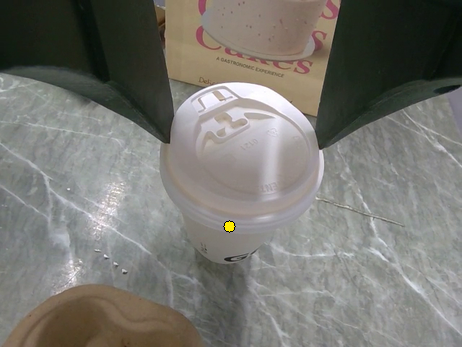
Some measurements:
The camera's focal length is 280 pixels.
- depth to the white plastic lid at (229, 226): 127 mm
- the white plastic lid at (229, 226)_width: 83 mm
